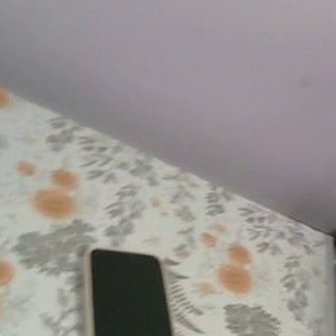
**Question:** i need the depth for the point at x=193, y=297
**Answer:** 56.6 cm.

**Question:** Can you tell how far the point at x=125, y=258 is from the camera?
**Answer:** 56.0 cm.

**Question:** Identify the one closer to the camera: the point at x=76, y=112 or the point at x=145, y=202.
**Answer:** The point at x=145, y=202.

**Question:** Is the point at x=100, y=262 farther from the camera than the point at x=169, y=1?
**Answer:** No.

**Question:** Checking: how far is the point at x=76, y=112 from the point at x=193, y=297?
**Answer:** 32.9 cm.

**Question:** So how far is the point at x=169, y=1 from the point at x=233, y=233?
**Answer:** 27.7 cm.

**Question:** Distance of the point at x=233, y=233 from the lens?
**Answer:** 66.6 cm.

